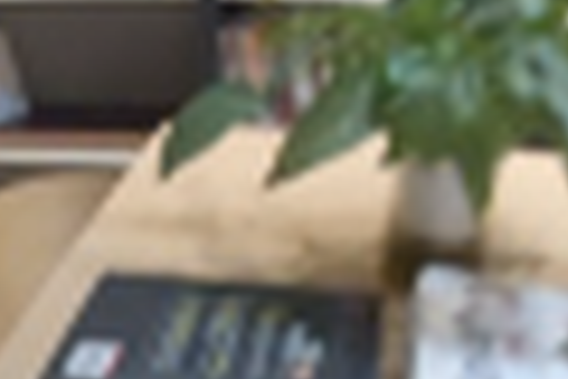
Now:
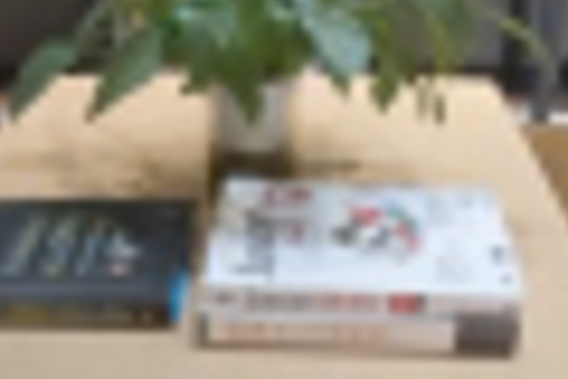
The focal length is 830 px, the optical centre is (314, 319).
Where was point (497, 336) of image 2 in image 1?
out of view
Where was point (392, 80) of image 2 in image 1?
out of view
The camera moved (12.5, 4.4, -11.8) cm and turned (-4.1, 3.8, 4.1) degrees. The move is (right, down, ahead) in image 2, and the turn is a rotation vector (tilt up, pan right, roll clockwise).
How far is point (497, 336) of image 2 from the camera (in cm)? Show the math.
Same point in image 1: out of view, so can't triangulate
Depth by eye: about 68.1 cm
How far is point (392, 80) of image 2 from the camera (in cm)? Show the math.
Same point in image 1: out of view, so can't triangulate
Depth by eye: about 79.1 cm
